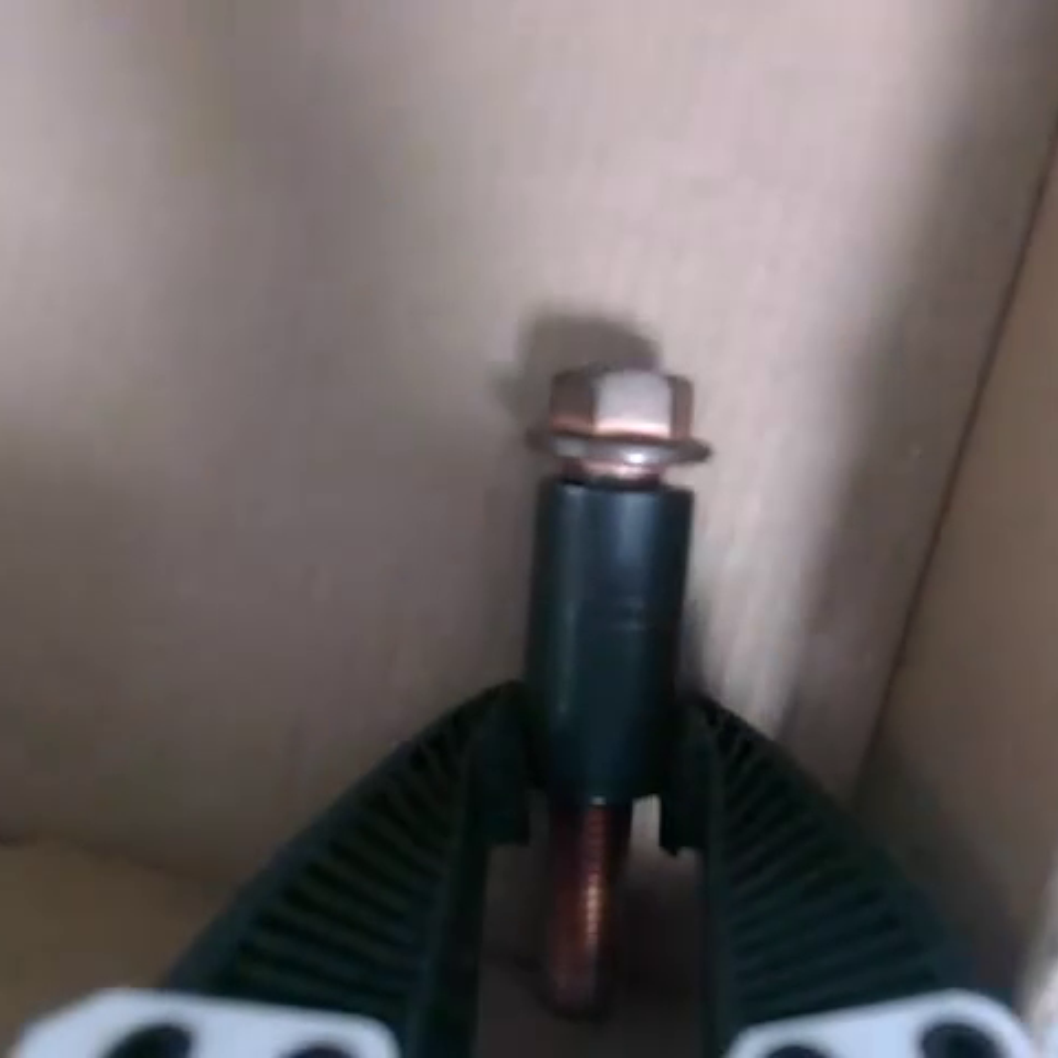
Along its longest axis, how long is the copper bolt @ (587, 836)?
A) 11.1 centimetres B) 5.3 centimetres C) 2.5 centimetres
C) 2.5 centimetres
